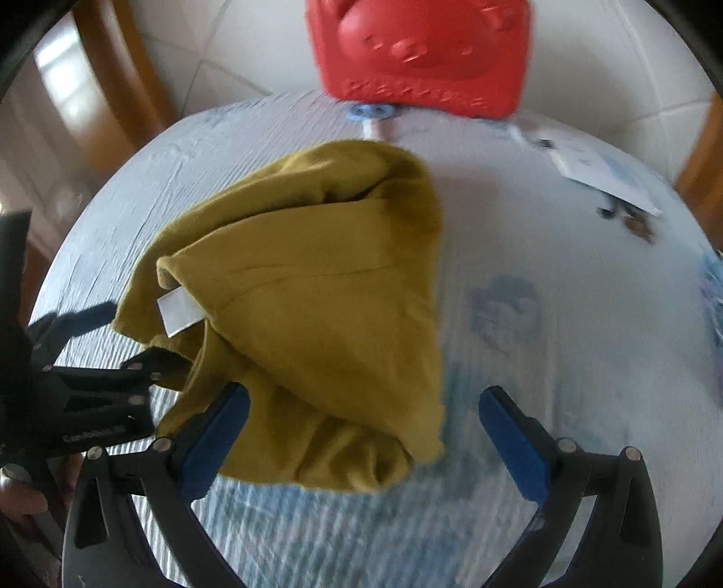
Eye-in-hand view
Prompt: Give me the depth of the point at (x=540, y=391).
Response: ~16.0 cm

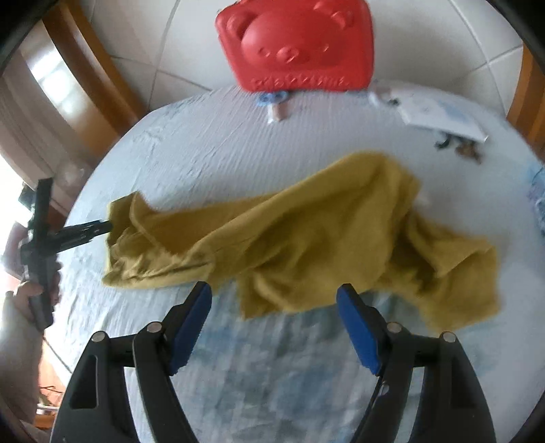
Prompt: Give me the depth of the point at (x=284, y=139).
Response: ~31.9 cm

